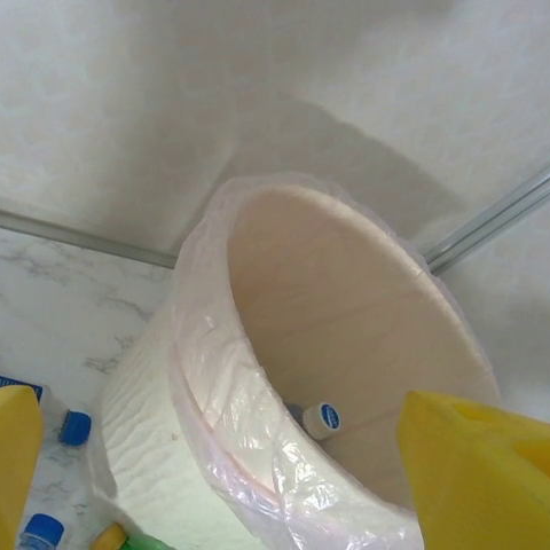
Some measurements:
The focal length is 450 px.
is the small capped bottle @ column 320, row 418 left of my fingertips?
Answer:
no
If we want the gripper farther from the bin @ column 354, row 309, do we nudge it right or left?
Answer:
left
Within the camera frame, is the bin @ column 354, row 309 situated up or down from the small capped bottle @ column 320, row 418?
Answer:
up
